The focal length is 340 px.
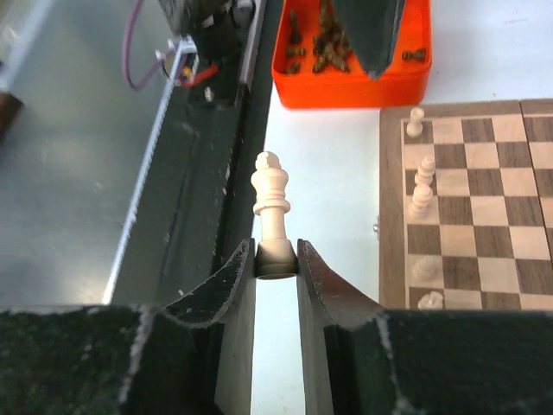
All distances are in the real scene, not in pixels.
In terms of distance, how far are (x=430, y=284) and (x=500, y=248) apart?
70 millimetres

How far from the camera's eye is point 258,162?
0.147 m

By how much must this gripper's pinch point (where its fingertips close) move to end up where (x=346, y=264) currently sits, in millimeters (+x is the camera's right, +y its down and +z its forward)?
(70, 41, 203)

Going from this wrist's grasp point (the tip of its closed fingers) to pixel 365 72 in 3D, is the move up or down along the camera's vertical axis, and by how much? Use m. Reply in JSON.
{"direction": "up", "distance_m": 0.082}

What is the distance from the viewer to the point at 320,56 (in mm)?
467

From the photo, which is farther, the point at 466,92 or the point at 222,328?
the point at 466,92

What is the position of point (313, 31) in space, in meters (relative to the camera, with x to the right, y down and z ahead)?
(0.048, -0.258, 0.488)

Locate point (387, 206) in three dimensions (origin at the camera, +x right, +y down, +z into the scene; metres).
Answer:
(0.109, -0.003, 0.343)

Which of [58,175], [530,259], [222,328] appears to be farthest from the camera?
[58,175]

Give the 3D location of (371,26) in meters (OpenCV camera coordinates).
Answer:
(0.042, -0.085, 0.156)

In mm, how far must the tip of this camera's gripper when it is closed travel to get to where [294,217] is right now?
238

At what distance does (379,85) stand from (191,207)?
0.265 meters

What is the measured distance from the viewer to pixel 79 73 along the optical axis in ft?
1.902

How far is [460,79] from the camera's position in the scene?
1.349 ft

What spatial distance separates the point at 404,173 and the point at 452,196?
5.1 centimetres

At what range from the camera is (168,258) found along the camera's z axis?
0.396 m

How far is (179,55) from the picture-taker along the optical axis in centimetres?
54.4

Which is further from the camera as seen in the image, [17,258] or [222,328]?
[17,258]

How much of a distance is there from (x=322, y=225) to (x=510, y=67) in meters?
0.300

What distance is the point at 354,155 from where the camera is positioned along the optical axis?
40.2 centimetres

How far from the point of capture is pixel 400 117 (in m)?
0.380

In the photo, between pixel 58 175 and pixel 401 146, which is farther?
pixel 58 175

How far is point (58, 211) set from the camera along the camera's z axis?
462 mm

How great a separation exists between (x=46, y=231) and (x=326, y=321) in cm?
50.3

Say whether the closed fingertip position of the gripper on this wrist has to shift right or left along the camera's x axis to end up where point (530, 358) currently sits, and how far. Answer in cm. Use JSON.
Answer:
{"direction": "right", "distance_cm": 2.5}

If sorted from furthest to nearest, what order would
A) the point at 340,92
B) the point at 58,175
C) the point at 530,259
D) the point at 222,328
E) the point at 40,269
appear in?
the point at 58,175 → the point at 40,269 → the point at 340,92 → the point at 530,259 → the point at 222,328
